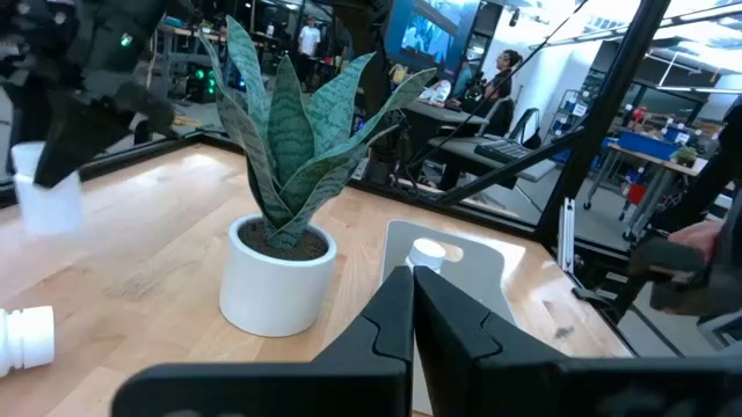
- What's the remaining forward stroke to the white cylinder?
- roughly 0.195 m
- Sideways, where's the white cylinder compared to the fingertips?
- 0.282 m to the left
